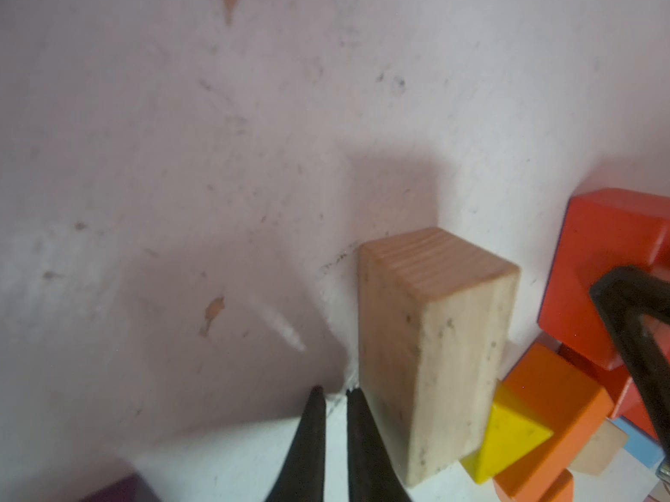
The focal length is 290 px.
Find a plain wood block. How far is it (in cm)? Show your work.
Pixel: (608, 440)
Edges: (582, 473), (618, 428)
Size in pixels = sqrt((618 - 582)**2 + (473 - 428)**2) = 58 px
True size ~ 2.9 cm
Distance = focal length * true size / size in pixels = 290 * 2.9 / 58 = 14.5 cm
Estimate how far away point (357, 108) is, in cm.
6.8
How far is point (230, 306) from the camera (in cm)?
7.3
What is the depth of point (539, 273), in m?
0.12
